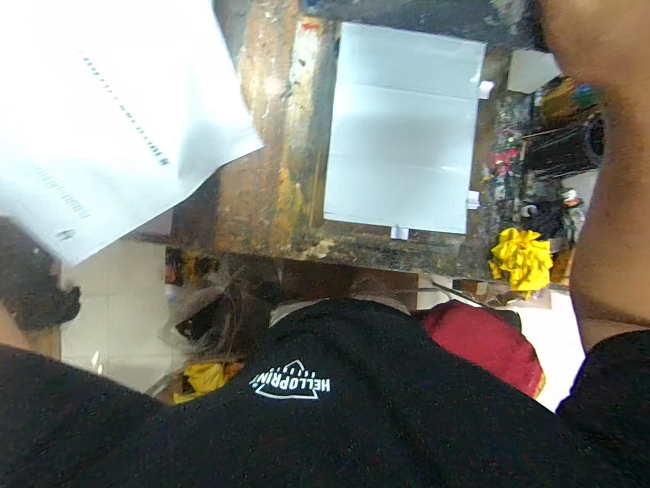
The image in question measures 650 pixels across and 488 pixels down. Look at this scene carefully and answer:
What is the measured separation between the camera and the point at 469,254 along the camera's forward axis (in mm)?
692

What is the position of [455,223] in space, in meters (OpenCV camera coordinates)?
(0.318, -0.050, 0.699)

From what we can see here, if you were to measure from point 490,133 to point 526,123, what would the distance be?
0.282 feet

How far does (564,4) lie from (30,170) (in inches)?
25.46

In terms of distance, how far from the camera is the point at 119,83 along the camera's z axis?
1.522 ft

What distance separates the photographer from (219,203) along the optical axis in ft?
2.129

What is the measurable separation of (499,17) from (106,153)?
21.86 inches

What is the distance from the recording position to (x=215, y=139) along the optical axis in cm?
56.6

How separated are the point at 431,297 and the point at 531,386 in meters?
0.616

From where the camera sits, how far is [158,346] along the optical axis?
1579mm

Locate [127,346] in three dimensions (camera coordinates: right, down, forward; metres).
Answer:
(-1.032, 0.537, 1.501)

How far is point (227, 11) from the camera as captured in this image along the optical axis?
639 mm

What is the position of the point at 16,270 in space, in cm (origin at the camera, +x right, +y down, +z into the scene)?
(-141.0, 12.3, 131.3)

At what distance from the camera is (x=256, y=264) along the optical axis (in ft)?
4.414

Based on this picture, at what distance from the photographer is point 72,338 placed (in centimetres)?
141.5

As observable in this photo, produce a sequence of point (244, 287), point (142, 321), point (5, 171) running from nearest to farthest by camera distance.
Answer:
point (5, 171)
point (244, 287)
point (142, 321)

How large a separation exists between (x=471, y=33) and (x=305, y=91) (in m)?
0.509

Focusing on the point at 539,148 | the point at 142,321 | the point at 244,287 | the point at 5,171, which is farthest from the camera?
the point at 142,321

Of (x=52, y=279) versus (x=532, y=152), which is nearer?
(x=532, y=152)

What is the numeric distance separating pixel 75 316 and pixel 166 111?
1.444 m

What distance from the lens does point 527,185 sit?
669 millimetres

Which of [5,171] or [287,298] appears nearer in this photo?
[5,171]

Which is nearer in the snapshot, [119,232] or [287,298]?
[119,232]
